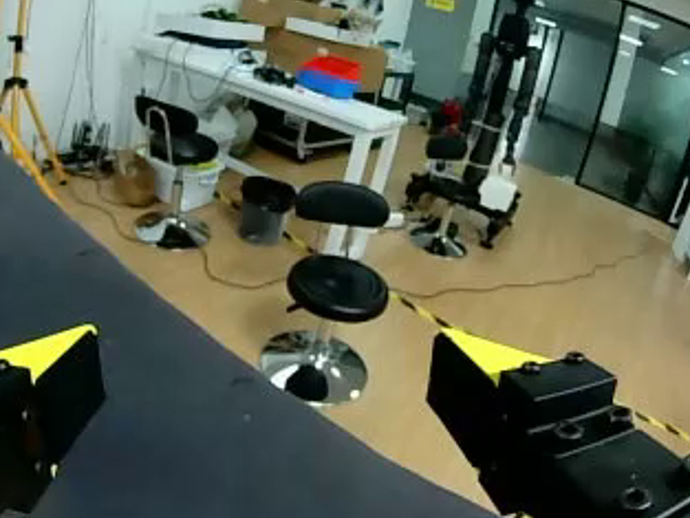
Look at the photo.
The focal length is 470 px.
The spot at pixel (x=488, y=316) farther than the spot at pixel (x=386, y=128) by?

about 0.40 metres

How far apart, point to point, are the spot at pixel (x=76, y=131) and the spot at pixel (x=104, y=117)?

about 0.21 metres

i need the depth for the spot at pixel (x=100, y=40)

about 2.17 metres

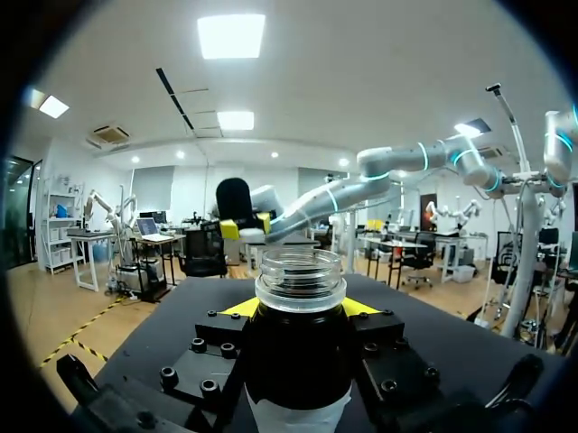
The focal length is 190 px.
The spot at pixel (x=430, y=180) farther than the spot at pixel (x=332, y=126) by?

about 1.74 metres

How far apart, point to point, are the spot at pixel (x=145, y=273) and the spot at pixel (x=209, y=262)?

about 0.90 metres

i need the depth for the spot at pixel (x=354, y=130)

about 2.92 metres

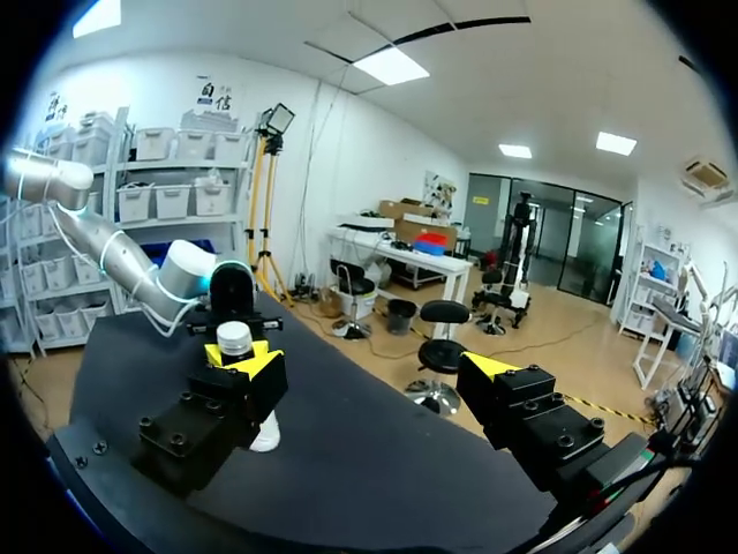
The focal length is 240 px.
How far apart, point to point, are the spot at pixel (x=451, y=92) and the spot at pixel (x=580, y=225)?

about 4.02 metres

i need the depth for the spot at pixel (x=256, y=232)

about 2.13 metres

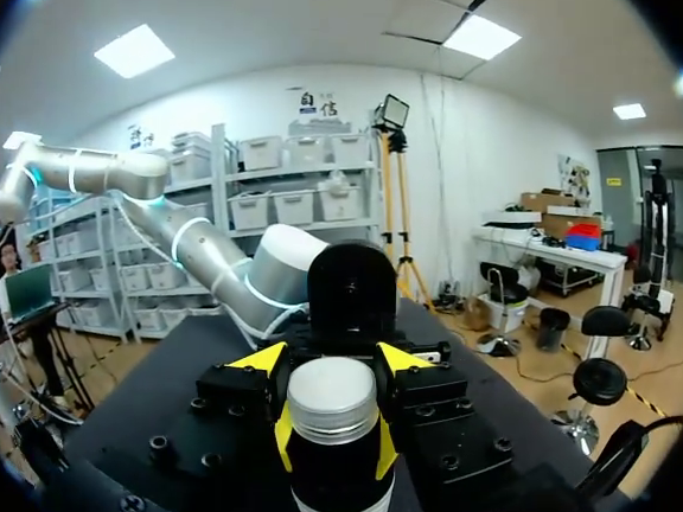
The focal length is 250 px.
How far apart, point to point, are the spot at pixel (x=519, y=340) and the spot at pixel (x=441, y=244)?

about 1.23 metres

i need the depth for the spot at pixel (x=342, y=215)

about 1.79 metres

